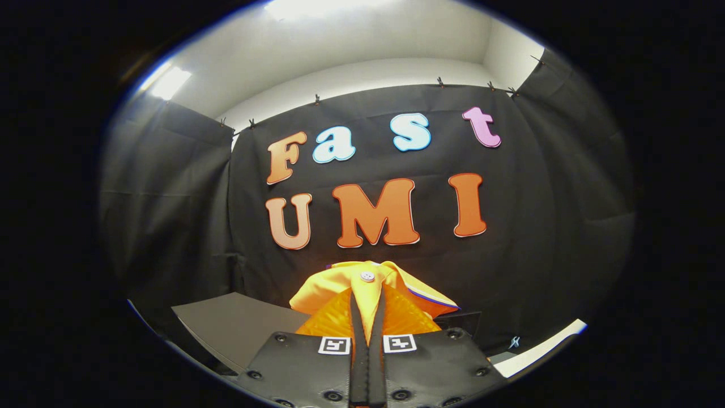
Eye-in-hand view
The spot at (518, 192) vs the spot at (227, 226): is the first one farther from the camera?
No.
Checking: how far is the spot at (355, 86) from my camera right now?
Around 107.2 cm.
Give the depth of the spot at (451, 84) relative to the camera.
It's about 80.3 cm away.
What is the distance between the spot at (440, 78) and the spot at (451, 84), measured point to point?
My estimate is 21.9 cm.
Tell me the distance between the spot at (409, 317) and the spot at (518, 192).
I get 93.0 cm.
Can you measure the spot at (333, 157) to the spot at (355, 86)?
Around 76.5 cm.
